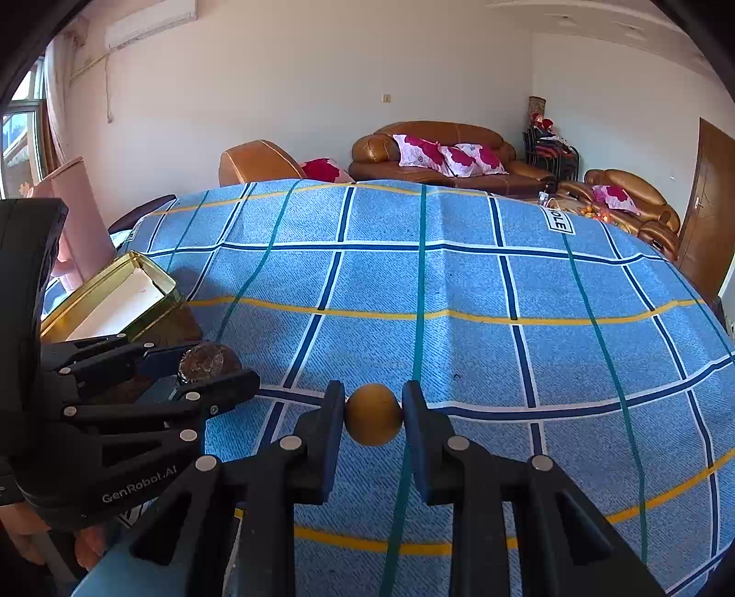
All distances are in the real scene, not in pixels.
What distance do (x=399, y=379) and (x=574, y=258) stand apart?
0.21 meters

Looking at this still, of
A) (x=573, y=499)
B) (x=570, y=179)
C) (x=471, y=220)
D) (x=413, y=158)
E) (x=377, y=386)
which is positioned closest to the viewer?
(x=573, y=499)

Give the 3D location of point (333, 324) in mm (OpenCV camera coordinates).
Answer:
(-28, 6, 209)

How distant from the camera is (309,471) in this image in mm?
68

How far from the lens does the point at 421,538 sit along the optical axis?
0.10m

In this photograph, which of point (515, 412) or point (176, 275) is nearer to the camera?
point (515, 412)

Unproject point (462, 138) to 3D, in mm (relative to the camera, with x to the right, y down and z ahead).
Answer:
(944, -1830, 2375)

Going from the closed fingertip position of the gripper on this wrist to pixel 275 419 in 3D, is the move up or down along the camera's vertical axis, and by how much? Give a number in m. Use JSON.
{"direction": "down", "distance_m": 0.024}

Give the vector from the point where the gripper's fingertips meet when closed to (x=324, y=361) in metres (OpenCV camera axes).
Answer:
(-0.032, -0.007, 0.053)

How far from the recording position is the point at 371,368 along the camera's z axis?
0.586ft

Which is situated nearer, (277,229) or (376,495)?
(376,495)

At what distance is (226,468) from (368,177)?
91.11 inches

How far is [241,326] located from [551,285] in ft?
0.87

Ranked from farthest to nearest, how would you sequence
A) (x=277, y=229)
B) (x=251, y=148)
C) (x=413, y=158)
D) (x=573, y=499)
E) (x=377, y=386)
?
(x=413, y=158) > (x=251, y=148) > (x=277, y=229) > (x=377, y=386) > (x=573, y=499)

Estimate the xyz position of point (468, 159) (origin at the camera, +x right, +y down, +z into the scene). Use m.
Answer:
(0.879, -1.413, 2.146)

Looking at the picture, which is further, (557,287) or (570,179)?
(570,179)

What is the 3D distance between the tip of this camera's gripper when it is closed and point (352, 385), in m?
0.04

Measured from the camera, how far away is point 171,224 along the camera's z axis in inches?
12.73

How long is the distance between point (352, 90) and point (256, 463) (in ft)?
9.23

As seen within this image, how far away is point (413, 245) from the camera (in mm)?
253

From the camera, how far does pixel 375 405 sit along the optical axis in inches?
4.32

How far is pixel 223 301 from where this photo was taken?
0.23m

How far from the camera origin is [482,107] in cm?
251.7

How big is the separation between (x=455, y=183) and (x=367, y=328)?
2.13 metres

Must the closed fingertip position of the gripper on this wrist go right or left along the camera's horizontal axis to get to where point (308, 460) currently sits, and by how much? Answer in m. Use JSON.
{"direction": "left", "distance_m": 0.019}

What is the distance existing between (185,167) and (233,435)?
2507 mm

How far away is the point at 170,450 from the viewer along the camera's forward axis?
6.9cm
